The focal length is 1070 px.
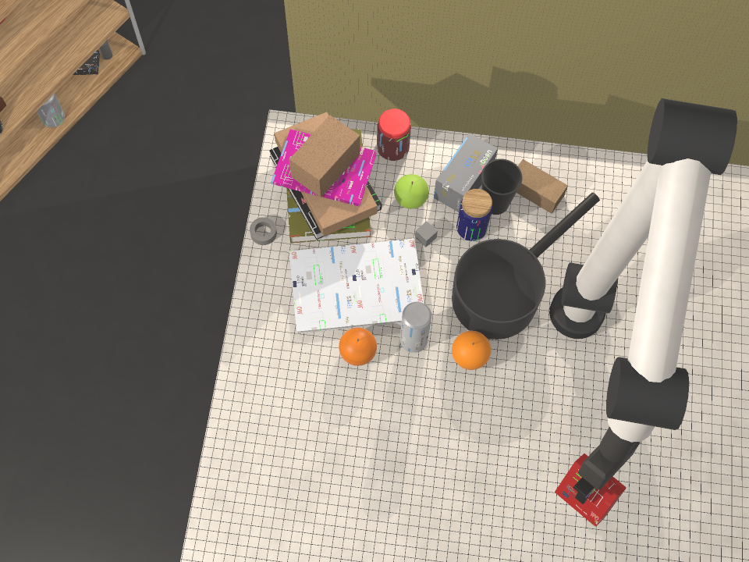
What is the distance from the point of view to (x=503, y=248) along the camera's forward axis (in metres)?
2.054

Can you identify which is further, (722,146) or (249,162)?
(249,162)

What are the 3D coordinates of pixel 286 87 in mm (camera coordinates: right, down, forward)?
(-252, -557, 3082)

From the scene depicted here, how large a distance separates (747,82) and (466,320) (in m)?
0.905

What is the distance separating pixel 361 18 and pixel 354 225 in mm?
525

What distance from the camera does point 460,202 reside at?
2.112 meters

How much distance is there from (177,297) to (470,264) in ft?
3.359

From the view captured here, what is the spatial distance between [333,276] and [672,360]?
0.885 meters

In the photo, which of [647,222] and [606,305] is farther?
[606,305]

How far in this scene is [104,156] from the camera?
9.798 feet

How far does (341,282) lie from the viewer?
6.814ft

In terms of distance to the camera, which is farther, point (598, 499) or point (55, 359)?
point (55, 359)

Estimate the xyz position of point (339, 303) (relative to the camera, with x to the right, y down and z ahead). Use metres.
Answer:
(-0.067, 0.043, 2.060)

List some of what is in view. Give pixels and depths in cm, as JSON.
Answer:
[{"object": "pot", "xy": [505, 280], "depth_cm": 209.1}, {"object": "book", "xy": [354, 285], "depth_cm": 207.5}]

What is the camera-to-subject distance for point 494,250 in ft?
6.779

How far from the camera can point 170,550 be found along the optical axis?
101.07 inches

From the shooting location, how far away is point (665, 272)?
1.298m

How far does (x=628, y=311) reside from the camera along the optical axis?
207.3 cm
